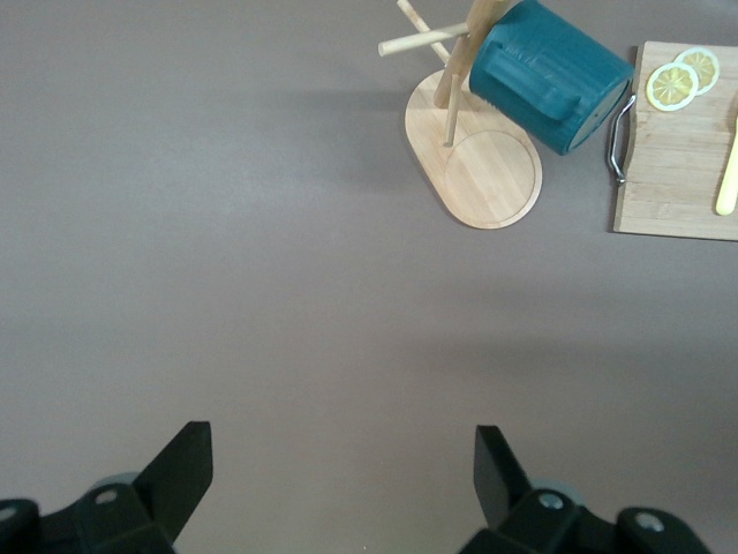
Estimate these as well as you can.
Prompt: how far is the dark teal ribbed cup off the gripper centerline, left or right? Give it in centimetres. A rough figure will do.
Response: 13 cm right

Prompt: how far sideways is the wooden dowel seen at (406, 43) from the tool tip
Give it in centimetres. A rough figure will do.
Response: 4 cm right

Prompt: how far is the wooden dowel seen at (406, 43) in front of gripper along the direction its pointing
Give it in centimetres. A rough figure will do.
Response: 19 cm

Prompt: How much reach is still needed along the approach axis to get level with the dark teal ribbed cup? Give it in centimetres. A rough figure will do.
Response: 17 cm

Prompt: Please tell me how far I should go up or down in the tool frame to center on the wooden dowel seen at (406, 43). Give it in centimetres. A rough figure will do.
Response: 23 cm up

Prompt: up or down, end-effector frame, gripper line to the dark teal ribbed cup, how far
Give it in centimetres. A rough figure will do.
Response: 20 cm up

